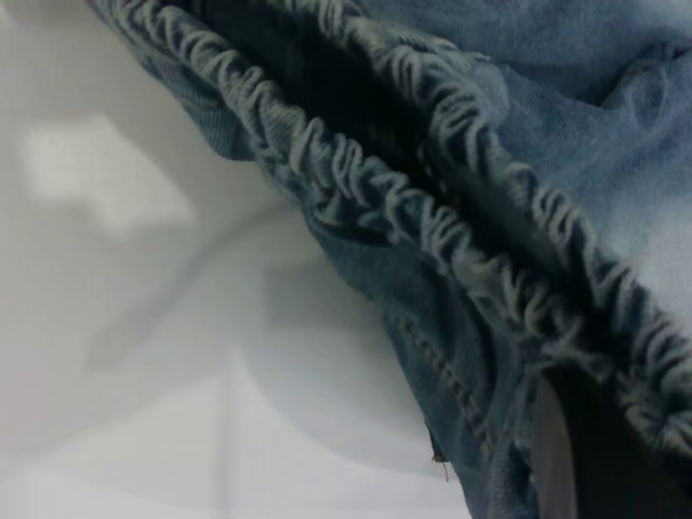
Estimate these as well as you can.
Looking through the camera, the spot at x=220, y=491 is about 225 millimeters away.
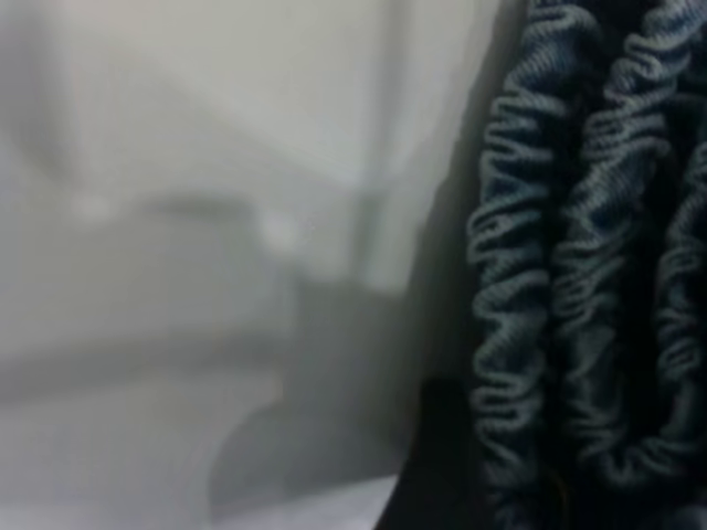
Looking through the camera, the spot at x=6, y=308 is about 88 millimeters away.
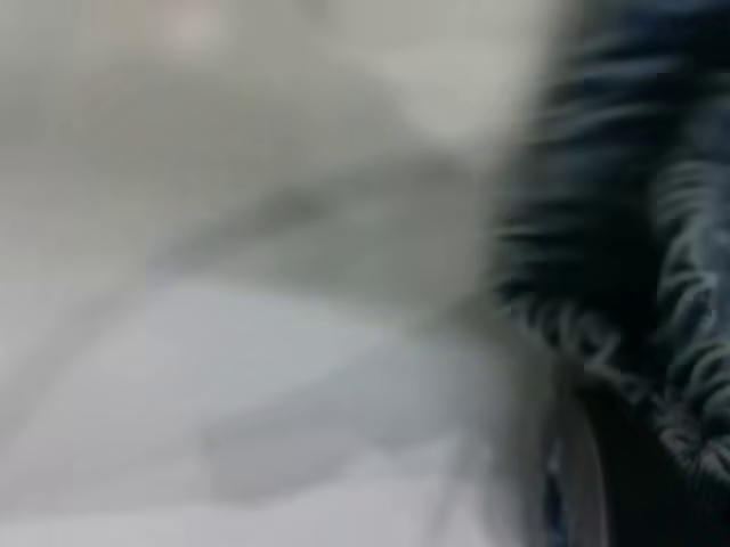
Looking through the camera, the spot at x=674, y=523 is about 85 millimeters away.
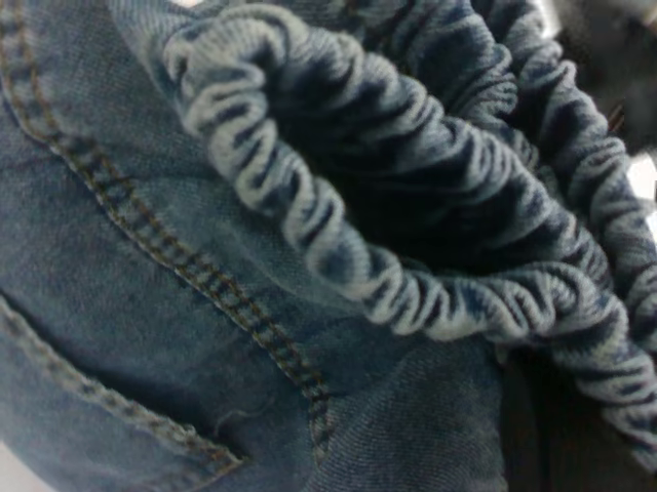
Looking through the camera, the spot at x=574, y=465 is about 87 millimeters away.
